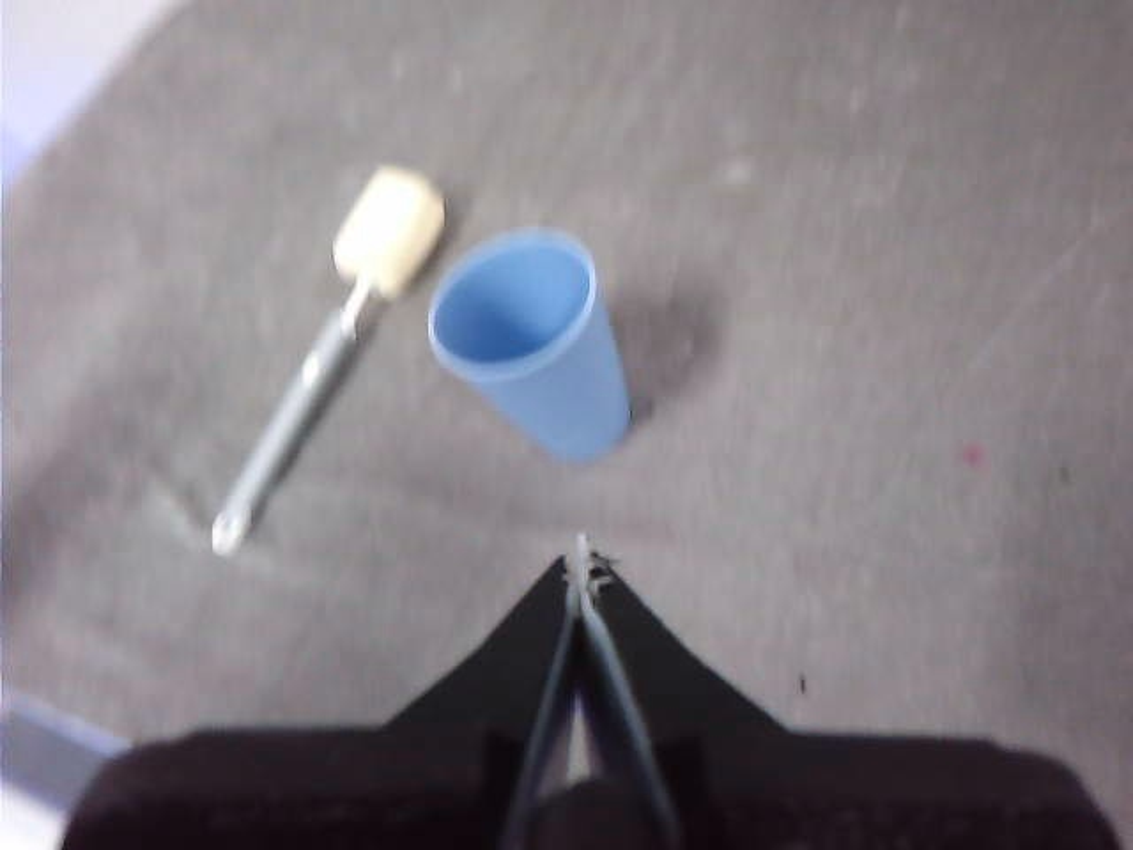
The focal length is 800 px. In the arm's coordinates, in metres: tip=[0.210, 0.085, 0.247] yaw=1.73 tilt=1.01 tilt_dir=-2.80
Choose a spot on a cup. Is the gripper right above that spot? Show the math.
Cup: pixel (517, 317)
Where the gripper would land: (739, 821)
Gap right in the image ≈ -0.083 m
Gap up in the image ≈ 0.231 m
Image right, in the arm's axes = (cos(yaw), sin(yaw)) = (cos(1.73), sin(1.73)) = (-0.159, 0.987)
Image up, in the arm's axes = (-sin(yaw), cos(yaw)) = (-0.987, -0.159)
Move = gap right × image right + gap up × image up = -0.083 × (-0.159, 0.987) + 0.231 × (-0.987, -0.159) = (-0.215, -0.119) m
Target = tip + move = (0.210, 0.085) + (-0.215, -0.119) = (-0.005, -0.034) m
Length of the move = √((-0.215)² + (-0.119)²) = 0.246 m
Lined up (within 0.02 m)? 0.246 ≥ 0.02, so no
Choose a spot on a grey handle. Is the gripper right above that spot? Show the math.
Grey handle: pixel (331, 349)
Where the gripper would land: (739, 821)
Gap right in the image ≈ -0.233 m
Gap up in the image ≈ 0.285 m
Image right, in the arm's axes = (cos(yaw), sin(yaw)) = (cos(1.73), sin(1.73)) = (-0.159, 0.987)
Image up, in the arm's axes = (-sin(yaw), cos(yaw)) = (-0.987, -0.159)
Move = gap right × image right + gap up × image up = -0.233 × (-0.159, 0.987) + 0.285 × (-0.987, -0.159) = (-0.244, -0.275) m
Target = tip + move = (0.210, 0.085) + (-0.244, -0.275) = (-0.034, -0.190) m
Length of the move = √((-0.244)² + (-0.275)²) = 0.368 m
Lined up (within 0.02 m)? 0.368 ≥ 0.02, so no
